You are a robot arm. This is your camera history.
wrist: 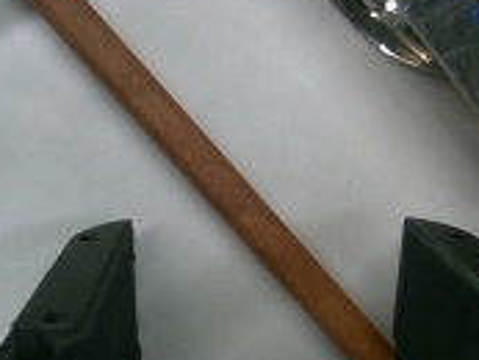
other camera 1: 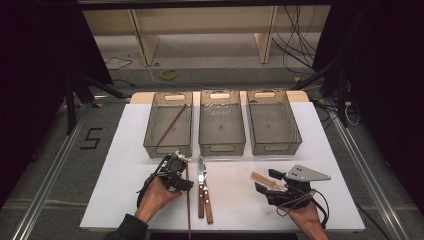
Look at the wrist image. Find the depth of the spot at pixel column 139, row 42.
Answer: 11.6 centimeters.
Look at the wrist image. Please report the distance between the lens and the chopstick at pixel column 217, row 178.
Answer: 11.1 centimeters.
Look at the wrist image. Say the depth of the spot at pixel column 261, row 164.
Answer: 11.4 centimeters.
